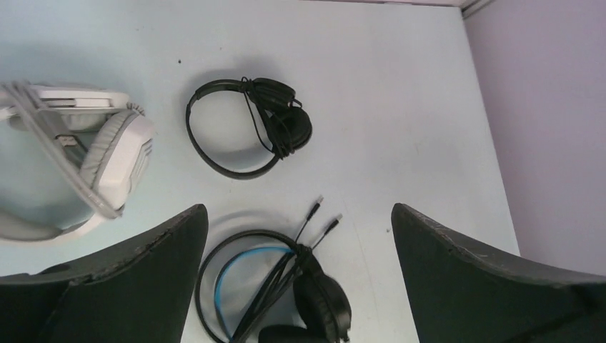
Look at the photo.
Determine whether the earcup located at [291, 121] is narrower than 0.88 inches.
no
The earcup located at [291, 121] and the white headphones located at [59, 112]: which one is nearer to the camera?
the white headphones
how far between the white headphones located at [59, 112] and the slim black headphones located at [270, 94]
approx. 9.7 inches
